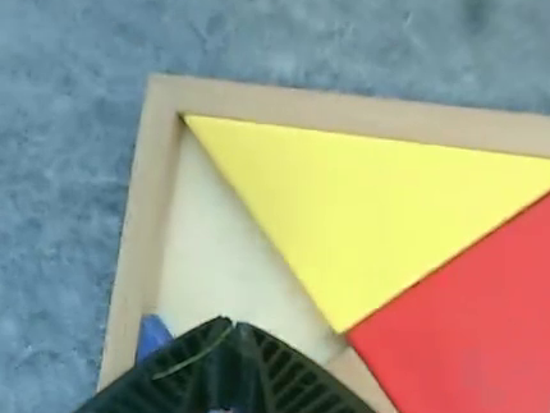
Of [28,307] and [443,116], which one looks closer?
[443,116]

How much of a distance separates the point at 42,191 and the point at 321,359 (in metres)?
0.092

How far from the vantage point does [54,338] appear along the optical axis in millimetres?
163

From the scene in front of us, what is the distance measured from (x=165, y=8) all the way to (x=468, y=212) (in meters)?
0.098

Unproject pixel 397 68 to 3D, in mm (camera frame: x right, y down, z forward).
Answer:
(31, -35, 150)

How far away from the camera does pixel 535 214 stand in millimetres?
134

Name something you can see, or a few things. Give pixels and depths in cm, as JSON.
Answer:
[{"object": "square wooden tray", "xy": [140, 196], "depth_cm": 15.1}, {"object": "large yellow triangle", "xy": [371, 206], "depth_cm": 14.1}, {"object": "large red triangle", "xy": [473, 354], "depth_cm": 13.4}]

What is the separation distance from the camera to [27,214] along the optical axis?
16.6 centimetres

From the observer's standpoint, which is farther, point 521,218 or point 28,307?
point 28,307

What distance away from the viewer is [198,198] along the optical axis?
6.12 inches

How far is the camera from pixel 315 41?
154 millimetres

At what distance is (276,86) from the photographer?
15.5 cm

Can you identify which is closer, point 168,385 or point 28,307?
point 168,385

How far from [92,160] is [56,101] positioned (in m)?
0.020

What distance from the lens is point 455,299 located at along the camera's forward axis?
135 mm

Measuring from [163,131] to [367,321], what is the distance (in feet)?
0.234

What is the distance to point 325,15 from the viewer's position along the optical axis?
0.154 meters

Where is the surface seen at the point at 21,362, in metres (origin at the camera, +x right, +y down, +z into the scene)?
(-0.073, 0.045, 0.164)
